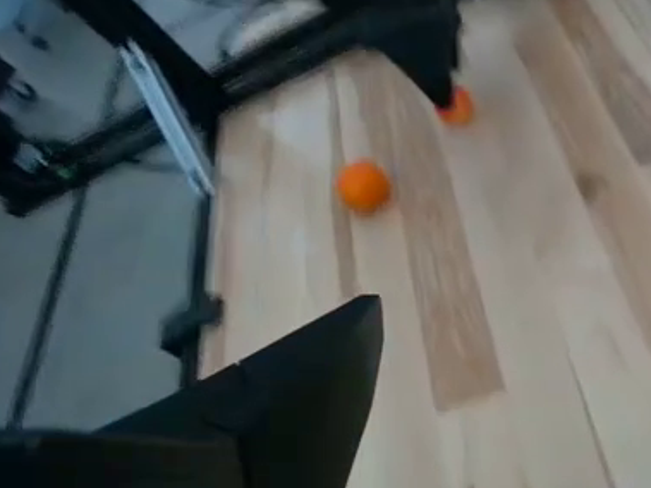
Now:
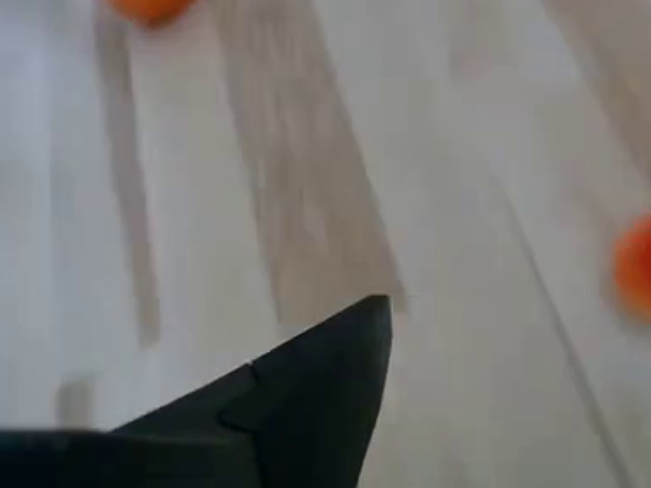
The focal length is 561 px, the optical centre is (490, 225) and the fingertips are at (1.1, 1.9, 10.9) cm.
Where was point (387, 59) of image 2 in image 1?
[500, 245]
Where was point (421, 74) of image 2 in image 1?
[519, 256]
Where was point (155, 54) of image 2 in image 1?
[367, 231]
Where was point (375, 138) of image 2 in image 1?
[491, 293]
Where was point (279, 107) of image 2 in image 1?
[436, 268]
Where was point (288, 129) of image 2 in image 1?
[442, 283]
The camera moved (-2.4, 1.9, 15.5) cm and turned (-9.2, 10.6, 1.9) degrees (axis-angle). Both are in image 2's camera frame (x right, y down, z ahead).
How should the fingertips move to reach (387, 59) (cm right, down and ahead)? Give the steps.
Match in image 1: (500, 245)
Lens distortion: small
With the camera's turn undone = (500, 245) rotated by (9.2, -10.6, -1.9) degrees = (394, 155)
Shift in y = 155 - 59 = 96 px
Pixels from centre = 155 - 225 = -70 px
Depth = (focal length × move down - pixels from centre × move ahead) / shift = (561 × 1.9 - (-70) × 15.5) / 96 = (1065.9 - (-1085)) / 96 = 2150.9 / 96 = 22.4 cm
Right of the camera = (x - centre x) × depth / focal length = (387 - 490) × 22.4 / 561 = -4.1 cm
Down from the camera = (y - centre y) × depth / focal length = (59 - 225) × 22.4 / 561 = -6.6 cm
Offset = (right, down, depth) - fingertips = (-4.1, -6.6, 22.4) - (1.1, 1.9, 10.9) = (-5.2, -8.5, 11.5) cm
Between the fingers? no
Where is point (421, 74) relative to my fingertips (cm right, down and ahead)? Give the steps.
Match in image 1: (519, 256)
Lens distortion: small
With the camera's turn undone = (519, 256) rotated by (9.2, -10.6, -1.9) degrees = (414, 166)
Shift in y = 166 - 74 = 92 px
Pixels from centre = 166 - 225 = -59 px
Depth = (focal length × move down - pixels from centre × move ahead) / shift = (561 × 1.9 - (-59) × 15.5) / 92 = (1065.9 - (-914.5)) / 92 = 1980.4 / 92 = 21.5 cm
Right of the camera = (x - centre x) × depth / focal length = (421 - 490) × 21.5 / 561 = -2.6 cm
Down from the camera = (y - centre y) × depth / focal length = (74 - 225) × 21.5 / 561 = -5.8 cm
Offset = (right, down, depth) - fingertips = (-2.6, -5.8, 21.5) - (1.1, 1.9, 10.9) = (-3.7, -7.7, 10.6) cm
Between the fingers? no
